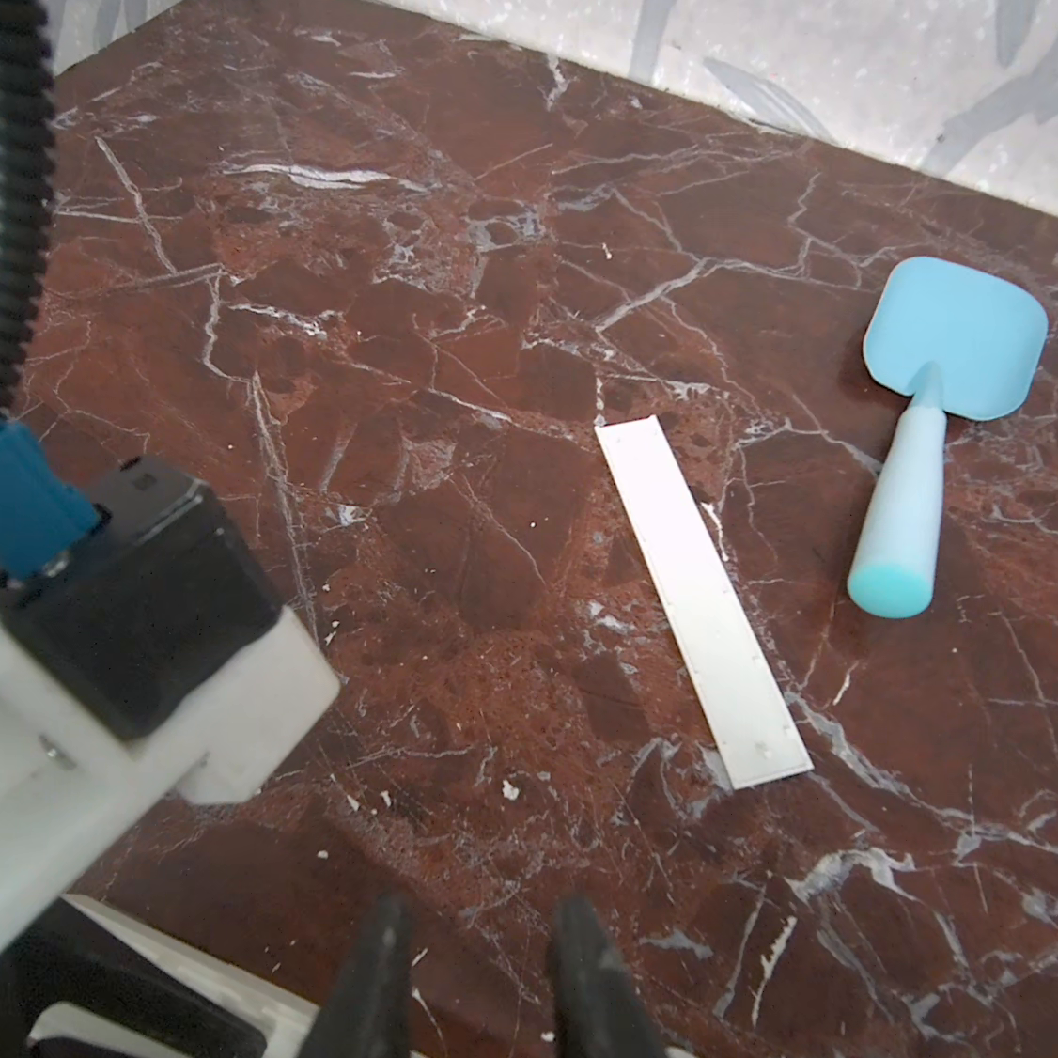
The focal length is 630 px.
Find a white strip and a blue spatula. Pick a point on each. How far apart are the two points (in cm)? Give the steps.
White strip: pixel (731, 675), depth ≈ 23.2 cm
Blue spatula: pixel (956, 334), depth ≈ 29.6 cm
Offset across the image ≈ 19.1 cm
Depth offset = 29.6 − 23.2 = 6.4 cm
Total distance = √(offset across the image² + depth offset²) = √(19.1² + 6.4²) = 20.1 cm
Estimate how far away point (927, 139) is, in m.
0.398
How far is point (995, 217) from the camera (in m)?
0.357
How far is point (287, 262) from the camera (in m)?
0.343
